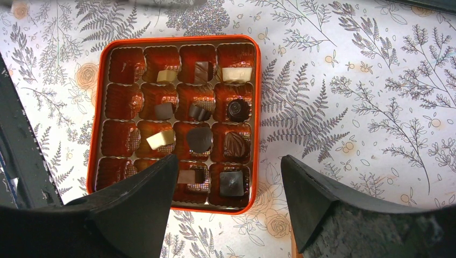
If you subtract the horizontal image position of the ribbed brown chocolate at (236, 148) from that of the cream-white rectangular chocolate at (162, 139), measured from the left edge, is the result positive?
no
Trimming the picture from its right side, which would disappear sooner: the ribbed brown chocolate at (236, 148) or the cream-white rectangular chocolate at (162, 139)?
the ribbed brown chocolate
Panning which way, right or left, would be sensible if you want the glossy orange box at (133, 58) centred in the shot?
left
